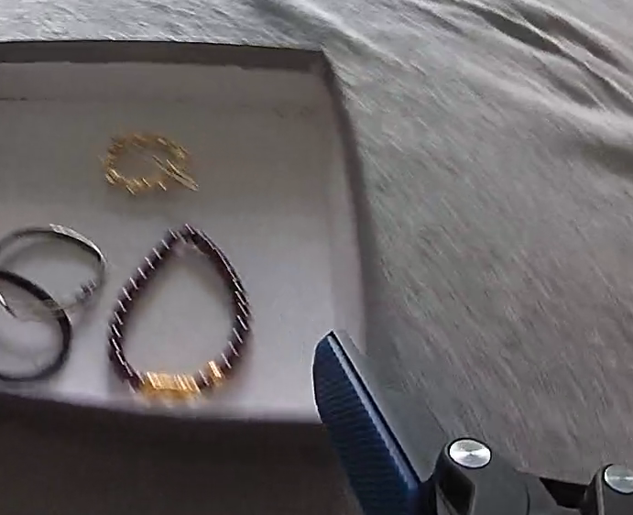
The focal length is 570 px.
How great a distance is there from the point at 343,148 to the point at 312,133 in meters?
0.045

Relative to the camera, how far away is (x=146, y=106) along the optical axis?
10.75 inches

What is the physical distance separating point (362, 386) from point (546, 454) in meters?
0.118

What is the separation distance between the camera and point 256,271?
218 millimetres

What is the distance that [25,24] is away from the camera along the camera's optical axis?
32.5 cm

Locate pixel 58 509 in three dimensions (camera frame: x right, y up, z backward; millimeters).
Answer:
(-72, -79, -146)

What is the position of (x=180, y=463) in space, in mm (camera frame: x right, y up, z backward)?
(-39, -64, -163)

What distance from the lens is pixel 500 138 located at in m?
0.292

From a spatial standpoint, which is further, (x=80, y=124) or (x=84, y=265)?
(x=80, y=124)

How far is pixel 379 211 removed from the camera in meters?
0.245

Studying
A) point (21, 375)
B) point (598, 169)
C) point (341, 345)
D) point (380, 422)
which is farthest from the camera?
point (598, 169)

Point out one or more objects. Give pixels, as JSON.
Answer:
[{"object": "purple bead bracelet", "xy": [180, 304]}]

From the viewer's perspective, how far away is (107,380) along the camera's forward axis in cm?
17.8

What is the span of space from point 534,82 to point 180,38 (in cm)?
23.4

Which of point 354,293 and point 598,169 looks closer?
point 354,293

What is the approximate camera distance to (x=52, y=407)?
0.453 ft

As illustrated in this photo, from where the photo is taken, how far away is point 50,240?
0.692 feet

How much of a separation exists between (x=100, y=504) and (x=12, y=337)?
0.072 meters
